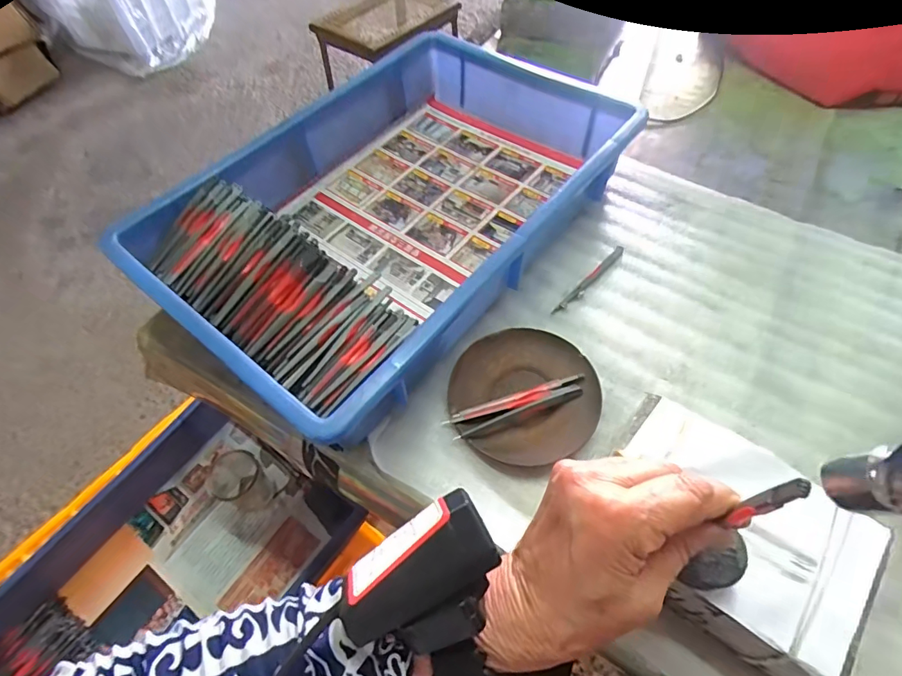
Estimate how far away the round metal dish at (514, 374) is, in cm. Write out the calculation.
Opposite edges: (446, 398), (602, 399)
Physical size ≈ 12.3 cm
Size in pixels = √((602 - 446)² + (399 - 398)²) = 156 px
Focal length ≈ 480 px
Depth = focal length · physical size / size in pixels = 480 · 12.3 / 156 = 37.8 cm
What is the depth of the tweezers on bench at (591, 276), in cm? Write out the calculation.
Opposite edges: (554, 314), (624, 248)
Physical size ≈ 8.9 cm
Size in pixels = √((624 - 554)² + (314 - 248)²) = 96 px
Depth = focal length · physical size / size in pixels = 480 · 8.9 / 96 = 44.5 cm
